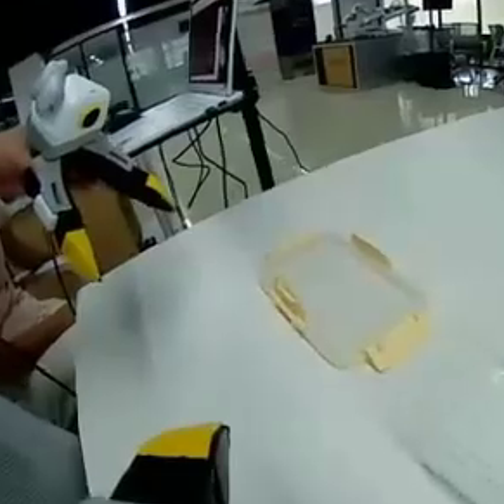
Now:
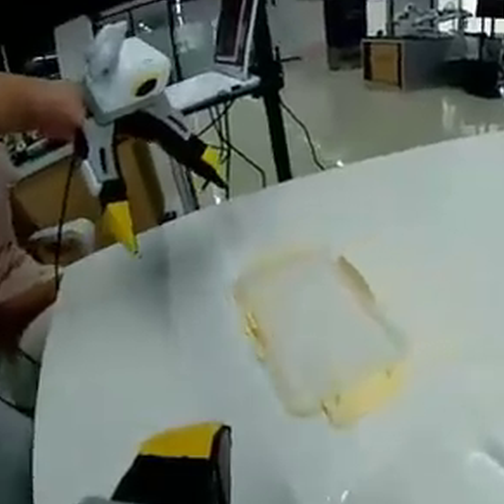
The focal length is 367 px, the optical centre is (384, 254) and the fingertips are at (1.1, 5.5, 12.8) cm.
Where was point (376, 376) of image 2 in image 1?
[405, 322]
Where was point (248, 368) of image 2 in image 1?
[287, 340]
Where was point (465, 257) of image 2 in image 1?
[458, 225]
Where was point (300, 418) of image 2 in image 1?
[345, 369]
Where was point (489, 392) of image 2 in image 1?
[501, 326]
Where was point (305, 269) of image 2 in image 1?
[323, 249]
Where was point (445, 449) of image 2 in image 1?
[475, 374]
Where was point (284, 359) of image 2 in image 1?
[323, 324]
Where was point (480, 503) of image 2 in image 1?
out of view
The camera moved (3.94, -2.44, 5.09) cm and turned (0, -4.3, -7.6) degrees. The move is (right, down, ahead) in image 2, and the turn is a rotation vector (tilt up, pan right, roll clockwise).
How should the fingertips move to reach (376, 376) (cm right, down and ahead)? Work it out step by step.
Match in image 1: (405, 322)
Lens distortion: small
With the camera's turn undone = (405, 322) rotated by (0, 4.3, 7.6) degrees = (423, 326)
Disparity in y = 326 - 376 = -50 px
Pixels from centre = 326 - 254 = 72 px
Depth = (focal length * move down - pixels from centre * move ahead) / disparity = (367 * (-2.44) - 72 * 5.09) / (-50) = (-895.48 - 366.48) / (-50) = -1261.96 / (-50) = 25.2 cm
Right of the camera ~ -0.6 cm
Down from the camera ~ 8.8 cm
Offset = (right, down, depth) - fingertips = (-0.6, 8.8, 25.2) - (1.1, 5.5, 12.8) = (-1.7, 3.3, 12.4) cm
Would the fingertips close on that exact spot? no
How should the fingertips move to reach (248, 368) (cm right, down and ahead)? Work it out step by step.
Match in image 1: (287, 340)
Lens distortion: too large to triangulate
Estimated depth ~ 26.7 cm
Right of the camera ~ -10.8 cm
Down from the camera ~ 9.0 cm
Offset = (right, down, depth) - fingertips = (-10.8, 9.0, 26.7) - (1.1, 5.5, 12.8) = (-11.9, 3.5, 13.9) cm
Would the fingertips close on that exact spot? no
